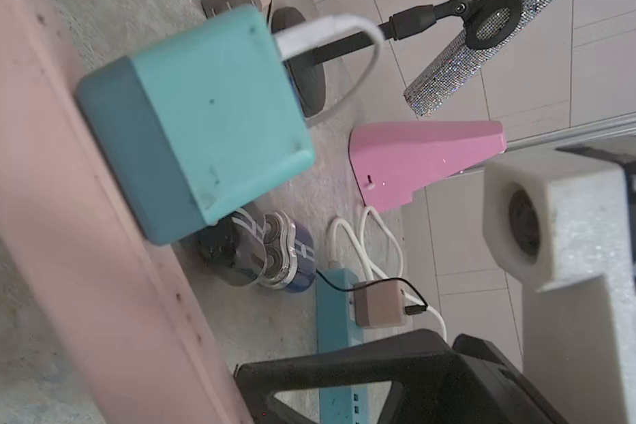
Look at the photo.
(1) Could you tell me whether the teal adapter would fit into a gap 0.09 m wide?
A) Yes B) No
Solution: A
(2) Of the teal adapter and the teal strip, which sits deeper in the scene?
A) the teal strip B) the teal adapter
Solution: A
